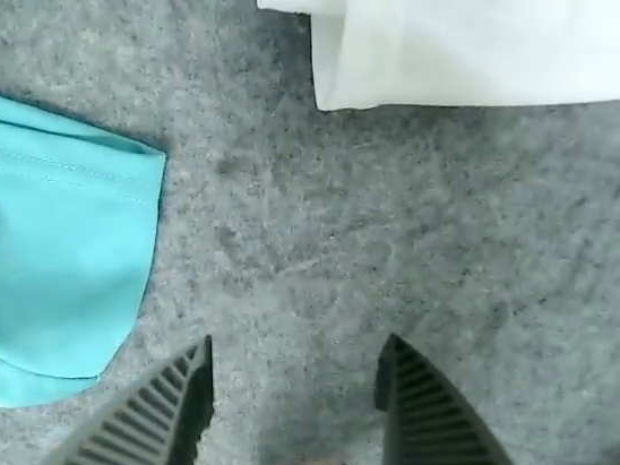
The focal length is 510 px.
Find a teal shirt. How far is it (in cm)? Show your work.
Location: (22, 273)
Opposite edges: (30, 106), (30, 405)
Size in pixels = 405 − 106 = 299 px
Physical size ≈ 11.4 cm
Depth = focal length × physical size / size in pixels = 510 × 11.4 / 299 = 19.4 cm
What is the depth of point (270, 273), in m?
0.208
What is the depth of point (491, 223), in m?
0.204
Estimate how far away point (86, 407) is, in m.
0.231
